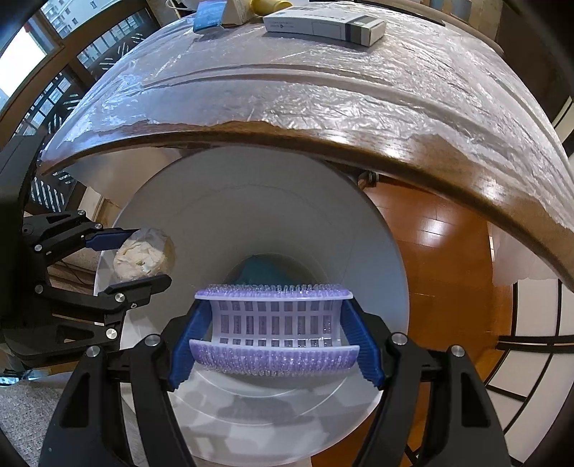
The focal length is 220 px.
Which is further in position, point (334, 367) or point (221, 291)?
point (221, 291)

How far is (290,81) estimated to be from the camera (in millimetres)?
93

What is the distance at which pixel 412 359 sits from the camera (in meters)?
0.057

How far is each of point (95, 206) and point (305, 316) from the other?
106.3cm

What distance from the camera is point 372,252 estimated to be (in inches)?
5.37

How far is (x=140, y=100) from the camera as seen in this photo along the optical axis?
0.394ft

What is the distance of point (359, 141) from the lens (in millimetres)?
77

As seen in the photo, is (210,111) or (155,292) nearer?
(210,111)

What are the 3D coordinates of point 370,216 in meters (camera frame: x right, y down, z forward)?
(0.060, -0.017, 0.134)

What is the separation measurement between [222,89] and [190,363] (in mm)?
138

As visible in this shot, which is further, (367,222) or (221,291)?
(367,222)

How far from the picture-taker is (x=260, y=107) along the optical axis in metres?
0.090

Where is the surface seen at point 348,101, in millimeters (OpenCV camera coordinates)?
(33, -65, 83)

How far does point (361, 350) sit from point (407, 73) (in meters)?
0.150

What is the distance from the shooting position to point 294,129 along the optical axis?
3.31 inches

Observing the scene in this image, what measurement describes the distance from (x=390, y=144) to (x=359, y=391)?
0.161 m

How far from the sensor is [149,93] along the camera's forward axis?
12.1cm
